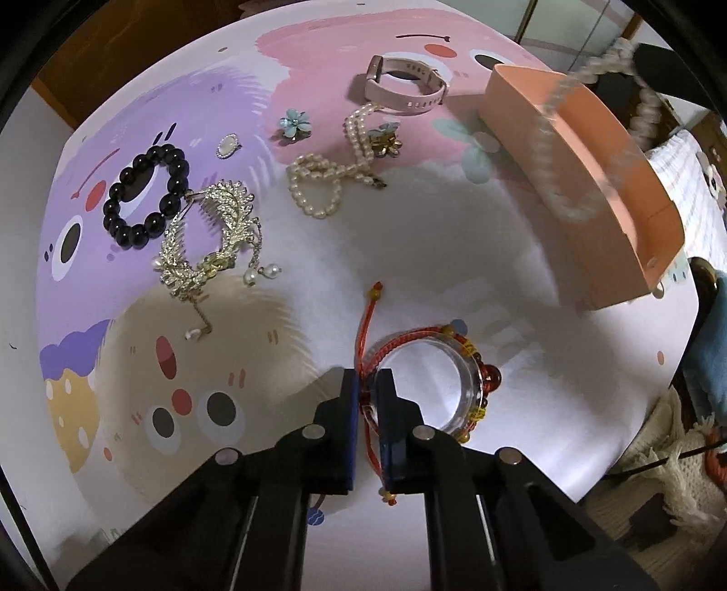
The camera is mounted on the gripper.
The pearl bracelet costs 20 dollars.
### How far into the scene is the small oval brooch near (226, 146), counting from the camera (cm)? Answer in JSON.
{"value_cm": 15.8}

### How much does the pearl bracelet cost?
20 dollars

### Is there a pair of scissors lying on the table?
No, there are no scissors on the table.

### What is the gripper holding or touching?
A red cord bracelet

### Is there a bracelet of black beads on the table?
Yes, there is.

